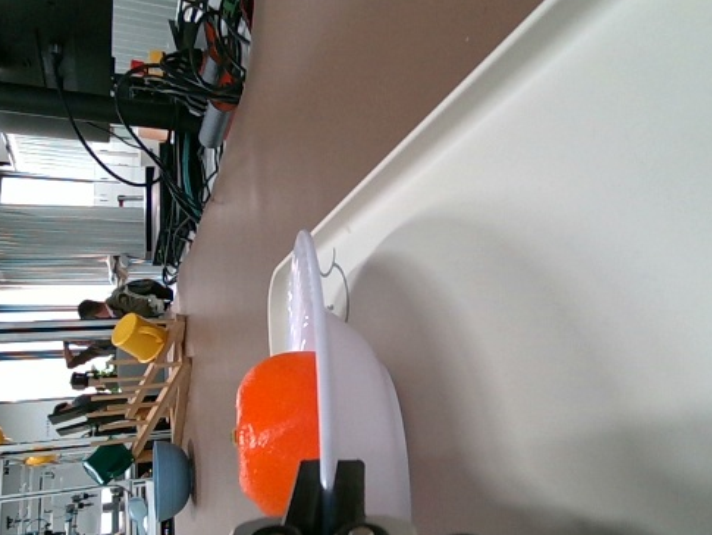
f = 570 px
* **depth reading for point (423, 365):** 236 millimetres
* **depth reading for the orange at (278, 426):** 214 millimetres
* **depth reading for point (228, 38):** 663 millimetres
